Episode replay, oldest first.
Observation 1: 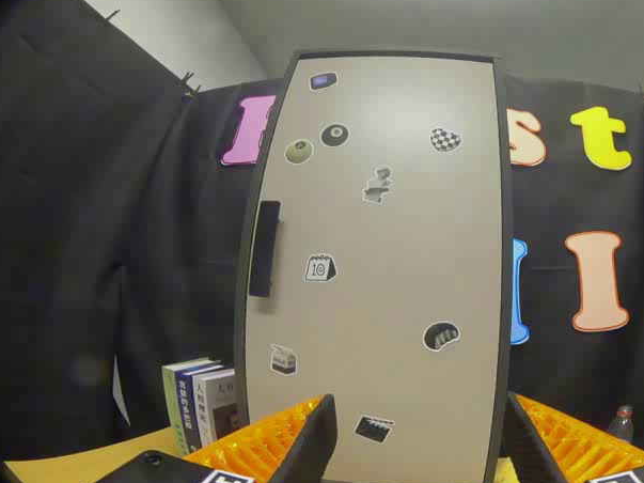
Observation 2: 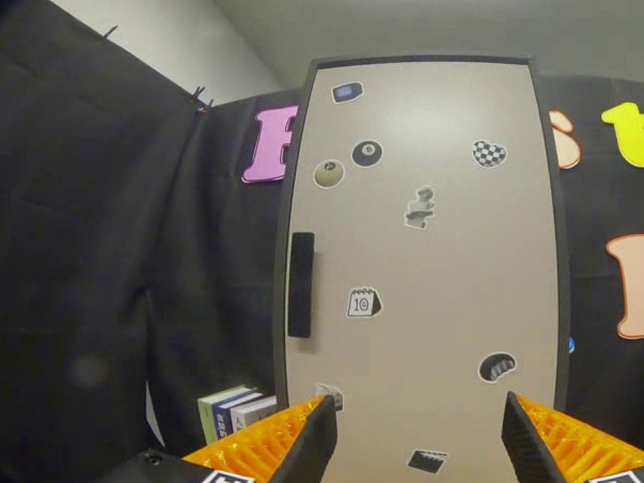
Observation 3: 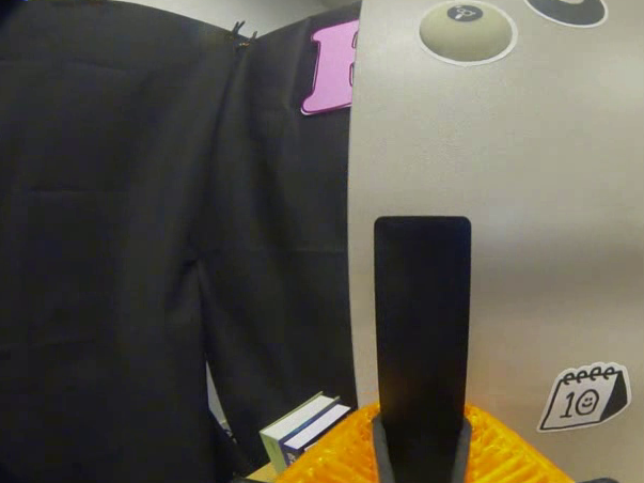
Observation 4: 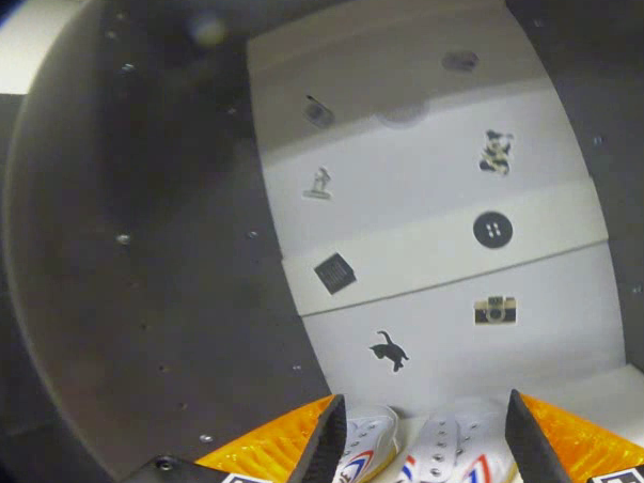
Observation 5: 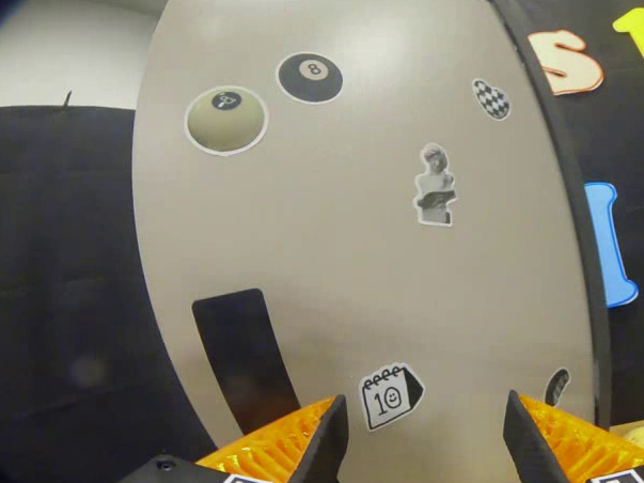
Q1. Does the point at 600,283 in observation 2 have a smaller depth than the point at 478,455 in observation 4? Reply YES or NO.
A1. NO.

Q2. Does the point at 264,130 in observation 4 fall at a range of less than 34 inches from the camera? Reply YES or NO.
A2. YES.

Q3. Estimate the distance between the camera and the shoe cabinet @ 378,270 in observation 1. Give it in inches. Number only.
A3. 17.2

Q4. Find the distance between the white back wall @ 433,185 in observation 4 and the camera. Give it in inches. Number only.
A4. 13.3

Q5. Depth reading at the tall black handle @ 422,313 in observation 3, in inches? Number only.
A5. 4.2

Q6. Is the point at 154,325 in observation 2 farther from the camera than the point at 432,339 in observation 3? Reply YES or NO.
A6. YES.

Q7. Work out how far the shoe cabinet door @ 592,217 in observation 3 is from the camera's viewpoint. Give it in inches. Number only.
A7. 4.2

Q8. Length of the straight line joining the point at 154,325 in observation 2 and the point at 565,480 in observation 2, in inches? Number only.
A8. 46.7

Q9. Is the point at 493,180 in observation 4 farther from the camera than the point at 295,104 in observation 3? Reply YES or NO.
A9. NO.

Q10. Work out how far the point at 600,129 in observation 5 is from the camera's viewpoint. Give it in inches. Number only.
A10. 22.5

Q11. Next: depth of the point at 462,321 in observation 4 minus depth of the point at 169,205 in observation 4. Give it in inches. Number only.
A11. 2.6

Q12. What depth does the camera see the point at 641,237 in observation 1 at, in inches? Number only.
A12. 24.6

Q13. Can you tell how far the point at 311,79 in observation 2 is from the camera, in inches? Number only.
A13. 20.0

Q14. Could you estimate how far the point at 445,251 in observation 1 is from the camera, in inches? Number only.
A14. 16.5

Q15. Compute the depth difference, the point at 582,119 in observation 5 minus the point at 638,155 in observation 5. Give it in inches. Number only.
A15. 3.2

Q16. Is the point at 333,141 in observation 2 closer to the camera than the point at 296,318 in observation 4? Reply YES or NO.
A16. NO.

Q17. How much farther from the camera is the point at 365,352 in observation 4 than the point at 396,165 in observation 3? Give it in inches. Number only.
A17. 9.1

